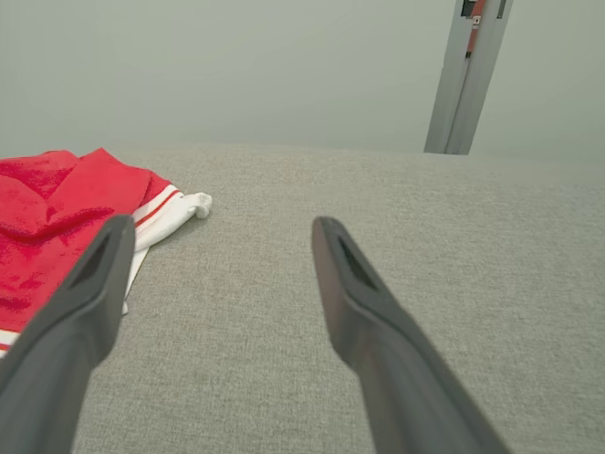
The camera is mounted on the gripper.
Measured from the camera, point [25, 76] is 74.2 cm away.
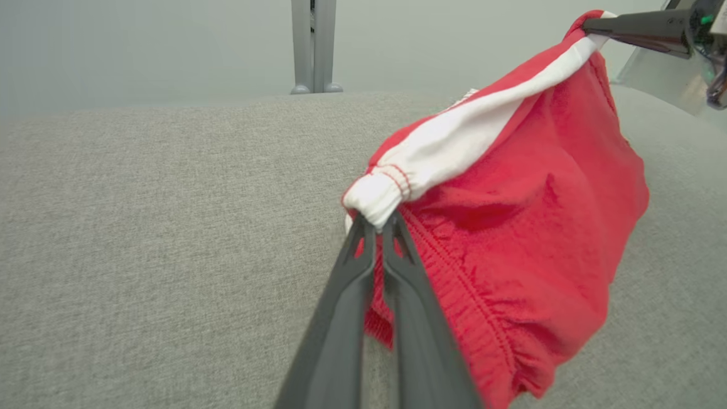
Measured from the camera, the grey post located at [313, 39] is 56.8 cm away.
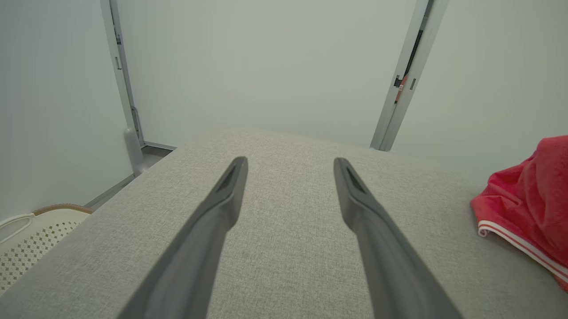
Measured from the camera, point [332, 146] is 46.8 cm away.
